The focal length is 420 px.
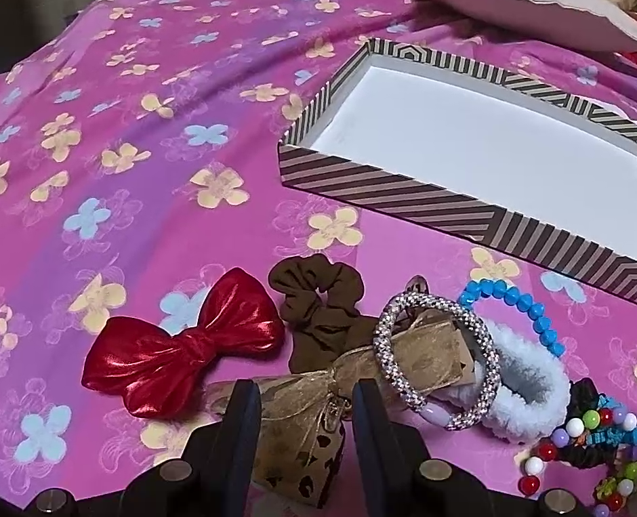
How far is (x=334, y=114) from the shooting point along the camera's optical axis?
1.165 ft

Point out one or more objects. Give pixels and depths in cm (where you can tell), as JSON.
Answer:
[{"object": "sparkly bangle", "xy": [434, 364]}, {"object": "gold ribbon bow", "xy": [307, 427], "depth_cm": 17.9}, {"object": "brown scrunchie", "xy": [318, 297], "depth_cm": 20.3}, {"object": "red bow", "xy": [182, 352], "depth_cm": 19.4}, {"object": "white fluffy scrunchie", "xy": [527, 392], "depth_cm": 16.2}]

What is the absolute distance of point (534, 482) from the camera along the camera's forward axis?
0.536 ft

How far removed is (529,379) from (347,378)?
0.082 metres

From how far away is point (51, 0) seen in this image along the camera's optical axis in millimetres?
1138

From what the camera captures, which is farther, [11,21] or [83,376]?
[11,21]

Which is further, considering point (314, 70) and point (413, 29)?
point (413, 29)

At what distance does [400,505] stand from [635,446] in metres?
0.173

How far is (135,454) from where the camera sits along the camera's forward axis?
178mm

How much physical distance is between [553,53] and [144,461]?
2.127 feet

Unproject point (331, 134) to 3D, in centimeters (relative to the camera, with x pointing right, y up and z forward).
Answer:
(1.1, 10.4, 33.8)

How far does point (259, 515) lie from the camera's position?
0.533 feet

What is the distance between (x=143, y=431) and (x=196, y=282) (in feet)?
0.312

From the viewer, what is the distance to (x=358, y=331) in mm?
193

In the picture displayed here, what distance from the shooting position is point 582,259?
0.232 meters

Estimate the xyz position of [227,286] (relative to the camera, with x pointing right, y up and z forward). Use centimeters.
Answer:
(-5.1, -1.5, 22.8)

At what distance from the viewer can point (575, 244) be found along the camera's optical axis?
0.745 feet

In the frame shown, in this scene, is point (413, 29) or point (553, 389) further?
point (413, 29)
